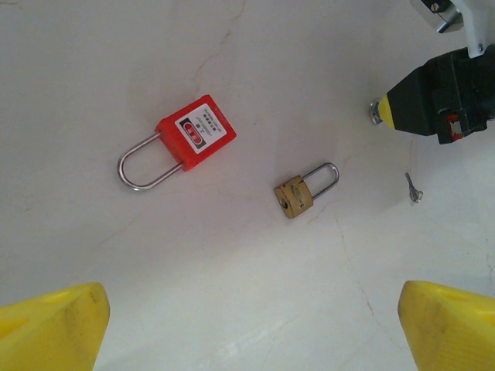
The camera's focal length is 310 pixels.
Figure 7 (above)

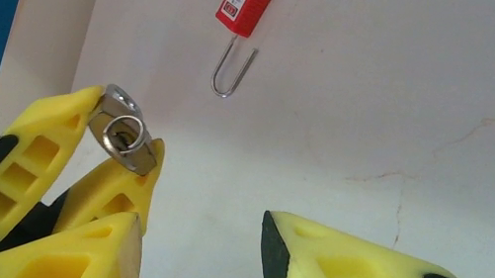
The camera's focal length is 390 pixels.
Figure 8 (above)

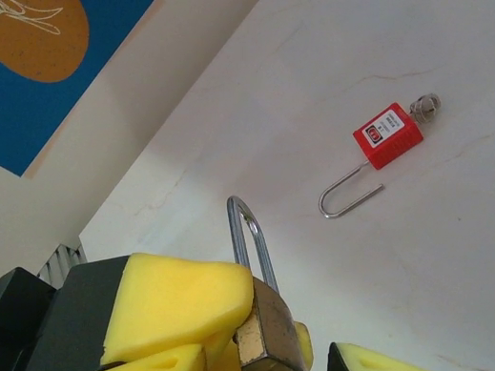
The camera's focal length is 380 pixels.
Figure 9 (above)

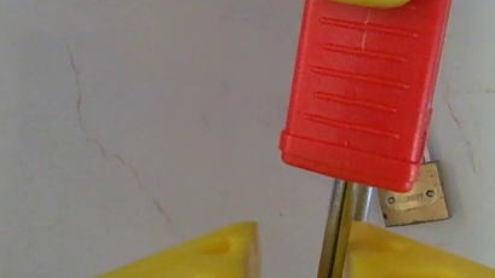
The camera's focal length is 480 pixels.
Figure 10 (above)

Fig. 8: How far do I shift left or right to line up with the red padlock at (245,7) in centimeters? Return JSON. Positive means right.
{"right_cm": 3.8}
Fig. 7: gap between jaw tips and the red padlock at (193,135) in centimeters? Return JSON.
{"value_cm": 14.4}
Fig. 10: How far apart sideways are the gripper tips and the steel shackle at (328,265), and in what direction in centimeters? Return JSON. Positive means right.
{"right_cm": 0.5}
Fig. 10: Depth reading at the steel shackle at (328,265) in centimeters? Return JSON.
{"value_cm": 8.1}
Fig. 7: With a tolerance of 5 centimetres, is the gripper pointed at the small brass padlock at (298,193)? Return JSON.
{"value": false}
